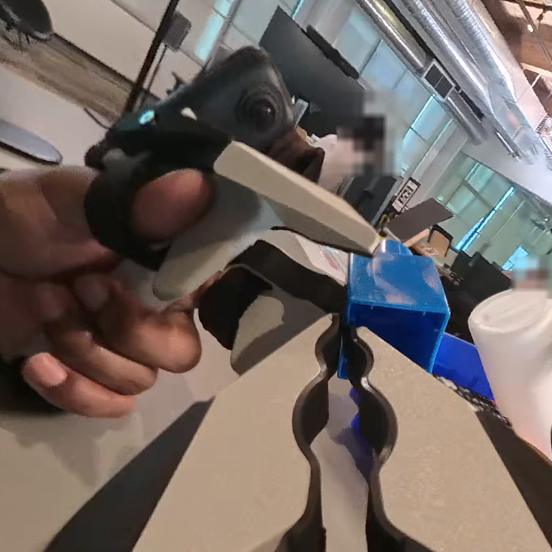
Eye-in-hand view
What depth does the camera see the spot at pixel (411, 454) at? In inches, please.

~3.0 in

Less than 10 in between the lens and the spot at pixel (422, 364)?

yes

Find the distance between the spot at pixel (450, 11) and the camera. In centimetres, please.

~527.1 cm

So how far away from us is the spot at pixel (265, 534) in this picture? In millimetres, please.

~63 mm

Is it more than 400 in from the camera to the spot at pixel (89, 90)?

no

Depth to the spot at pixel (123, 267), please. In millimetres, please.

~205 mm

